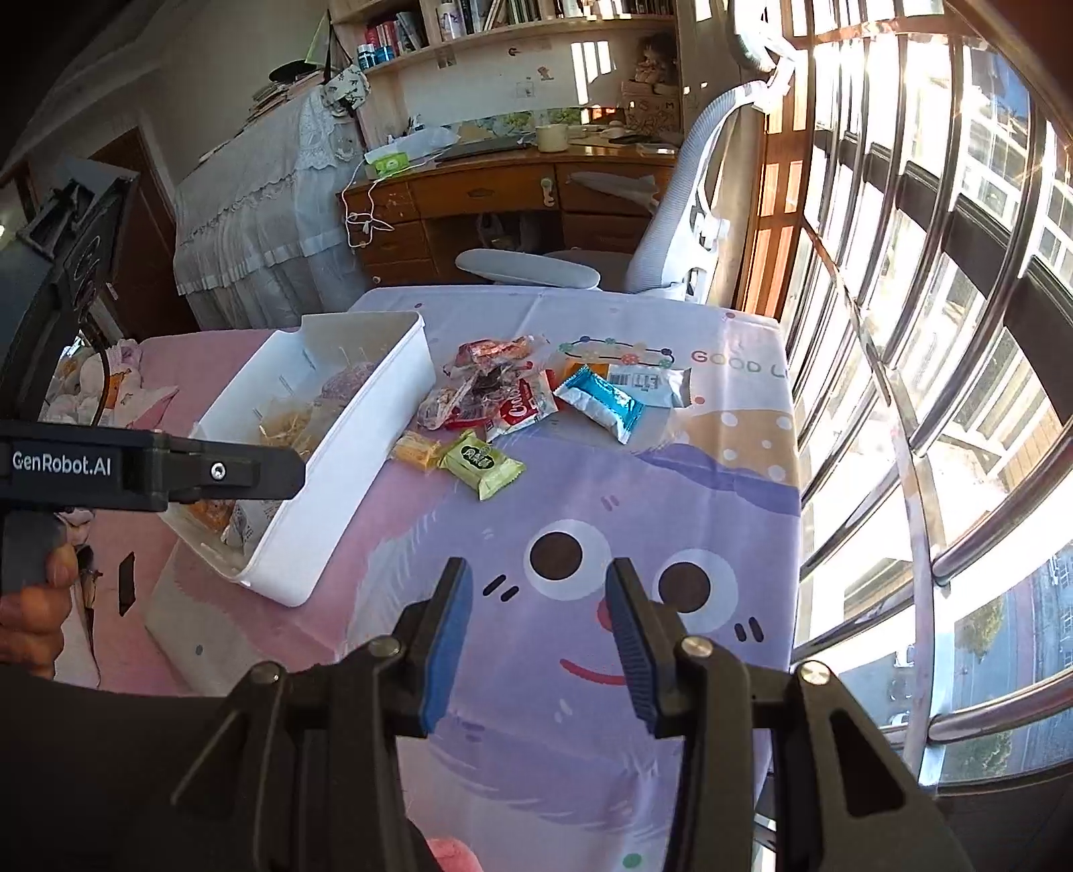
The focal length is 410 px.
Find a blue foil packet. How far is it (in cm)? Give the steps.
Location: (587, 392)
Endpoints: (568, 377), (635, 426)
Apparent size = √((635 - 568)² + (426 - 377)²) = 83 px
True size ≈ 7.7 cm
Distance from the camera = focal length × true size / apparent size = 410 × 7.7 / 83 = 38.0 cm
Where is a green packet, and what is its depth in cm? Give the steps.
Location: (467, 458)
Endpoints: (465, 483), (494, 448)
Apparent size = √((494 - 465)² + (483 - 448)²) = 45 px
True size ≈ 4.1 cm
Distance from the camera = focal length × true size / apparent size = 410 × 4.1 / 45 = 37.4 cm
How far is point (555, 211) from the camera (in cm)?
104.4
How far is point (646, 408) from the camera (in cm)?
39.1
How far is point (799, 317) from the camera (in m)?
0.634
